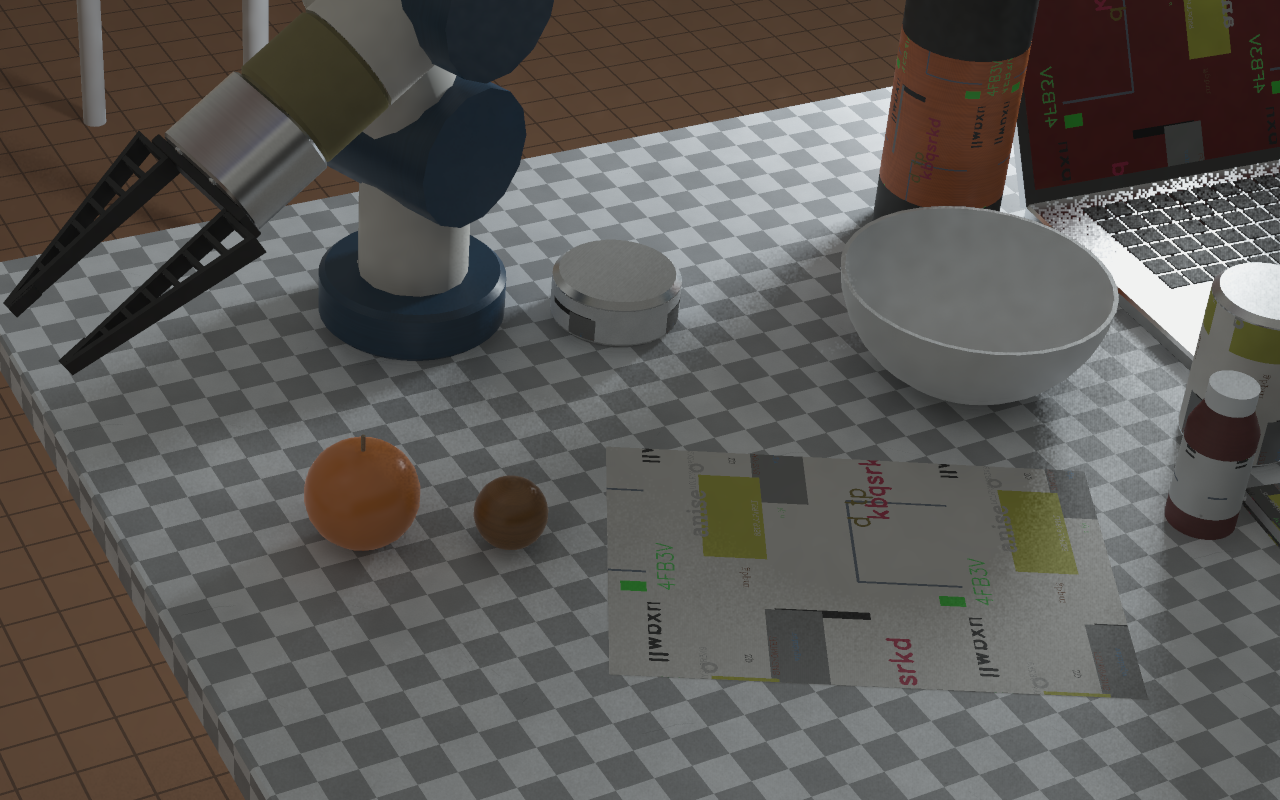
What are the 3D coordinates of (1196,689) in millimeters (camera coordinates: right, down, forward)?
(308, 160, 1363)

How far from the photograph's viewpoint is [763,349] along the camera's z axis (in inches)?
63.35

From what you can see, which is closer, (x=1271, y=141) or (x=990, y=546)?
(x=990, y=546)

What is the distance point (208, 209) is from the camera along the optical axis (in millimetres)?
2920

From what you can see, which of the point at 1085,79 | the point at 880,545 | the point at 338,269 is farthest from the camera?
the point at 1085,79

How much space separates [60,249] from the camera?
1.372m

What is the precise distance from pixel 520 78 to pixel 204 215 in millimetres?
539

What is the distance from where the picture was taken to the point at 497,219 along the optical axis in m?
1.718

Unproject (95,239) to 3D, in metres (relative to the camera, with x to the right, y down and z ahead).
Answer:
(-0.305, -0.090, 1.379)

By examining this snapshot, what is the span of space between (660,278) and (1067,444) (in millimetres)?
283

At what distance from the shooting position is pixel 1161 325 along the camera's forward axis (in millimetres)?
1649

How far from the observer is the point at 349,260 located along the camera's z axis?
1.593 m

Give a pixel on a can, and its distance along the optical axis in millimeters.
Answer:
(615,293), 1585 millimeters

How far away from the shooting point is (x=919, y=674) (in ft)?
4.443

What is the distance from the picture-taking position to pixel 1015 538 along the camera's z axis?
1.463 metres

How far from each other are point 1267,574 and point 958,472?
19.4cm

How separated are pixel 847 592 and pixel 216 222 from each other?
0.412 m

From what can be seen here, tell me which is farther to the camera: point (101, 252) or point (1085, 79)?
point (1085, 79)
